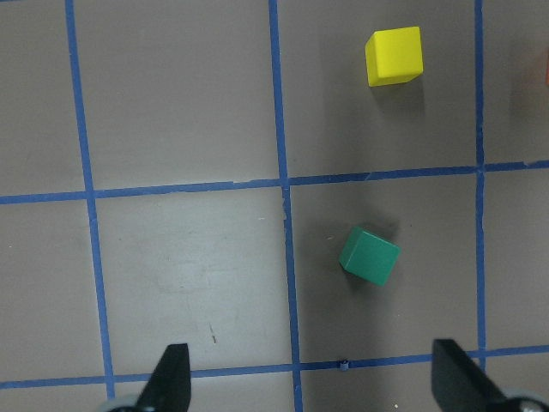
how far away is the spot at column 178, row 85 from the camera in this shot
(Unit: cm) 47.6 cm
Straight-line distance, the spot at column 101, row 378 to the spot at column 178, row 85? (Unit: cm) 38.4 cm
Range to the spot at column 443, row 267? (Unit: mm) 503 mm
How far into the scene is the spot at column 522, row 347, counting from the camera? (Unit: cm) 51.5 cm
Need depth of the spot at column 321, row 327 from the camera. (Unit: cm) 50.8 cm
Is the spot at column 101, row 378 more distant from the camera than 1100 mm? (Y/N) N
